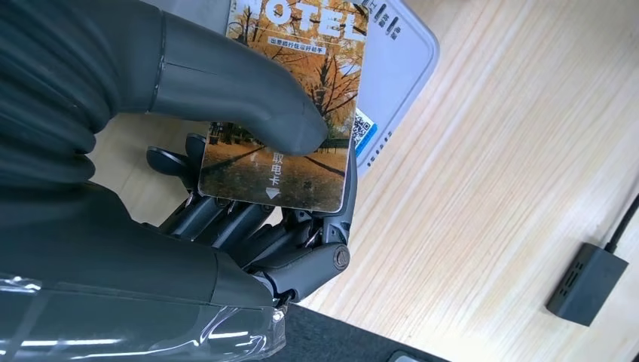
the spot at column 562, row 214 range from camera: 29.4 cm
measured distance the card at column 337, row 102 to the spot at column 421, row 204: 14.0 cm
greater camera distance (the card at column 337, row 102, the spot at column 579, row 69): The spot at column 579, row 69
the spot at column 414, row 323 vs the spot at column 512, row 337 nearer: The spot at column 414, row 323
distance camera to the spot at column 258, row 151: 12.5 cm
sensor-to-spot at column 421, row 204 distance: 23.8 cm
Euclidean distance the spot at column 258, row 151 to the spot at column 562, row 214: 30.2 cm
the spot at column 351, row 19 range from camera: 12.4 cm
